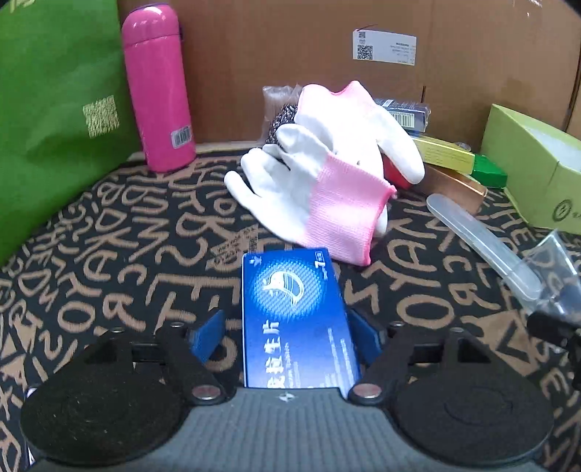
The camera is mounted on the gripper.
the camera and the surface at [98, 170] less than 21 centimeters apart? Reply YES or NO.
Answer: NO.
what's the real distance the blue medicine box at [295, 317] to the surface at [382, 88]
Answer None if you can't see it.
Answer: The distance is about 30.1 centimeters.
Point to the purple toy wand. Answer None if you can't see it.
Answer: None
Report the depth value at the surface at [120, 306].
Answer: Somewhere near 16.4 centimeters.
